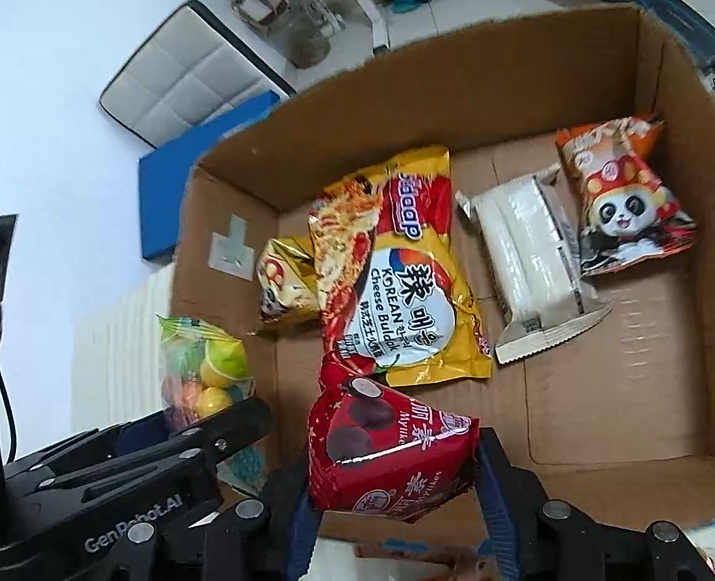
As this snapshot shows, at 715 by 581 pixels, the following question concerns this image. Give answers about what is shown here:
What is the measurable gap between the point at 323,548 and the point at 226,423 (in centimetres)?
19.4

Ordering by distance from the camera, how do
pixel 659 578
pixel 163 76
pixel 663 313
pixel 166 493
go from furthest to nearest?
pixel 163 76
pixel 663 313
pixel 166 493
pixel 659 578

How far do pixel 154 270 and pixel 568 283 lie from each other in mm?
938

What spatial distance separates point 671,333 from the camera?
16.0 centimetres

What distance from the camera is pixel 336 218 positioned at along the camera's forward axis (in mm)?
260

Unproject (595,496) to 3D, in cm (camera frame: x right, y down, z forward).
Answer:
(10.6, 9.1, 12.7)

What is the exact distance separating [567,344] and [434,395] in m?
0.087

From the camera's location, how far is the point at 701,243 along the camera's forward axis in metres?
0.139

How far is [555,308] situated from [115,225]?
3.073 feet

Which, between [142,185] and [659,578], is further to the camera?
[142,185]

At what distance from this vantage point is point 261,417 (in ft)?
0.496

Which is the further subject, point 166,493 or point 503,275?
point 503,275

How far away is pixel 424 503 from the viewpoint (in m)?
0.094

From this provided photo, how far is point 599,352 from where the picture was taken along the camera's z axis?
0.181 metres

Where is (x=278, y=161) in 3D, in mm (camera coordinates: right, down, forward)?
(-60, -96, 267)

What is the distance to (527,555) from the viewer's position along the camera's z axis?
5.3 centimetres

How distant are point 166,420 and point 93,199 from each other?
2.728 feet

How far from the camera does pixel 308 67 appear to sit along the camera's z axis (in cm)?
156.3

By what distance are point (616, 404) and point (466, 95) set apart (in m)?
0.203

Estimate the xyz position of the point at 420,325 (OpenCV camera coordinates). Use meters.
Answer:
(0.035, 0.020, 0.213)

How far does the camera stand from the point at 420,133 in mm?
240

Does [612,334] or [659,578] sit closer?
[659,578]

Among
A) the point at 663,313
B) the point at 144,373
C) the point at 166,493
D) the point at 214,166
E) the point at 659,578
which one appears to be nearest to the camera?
the point at 659,578
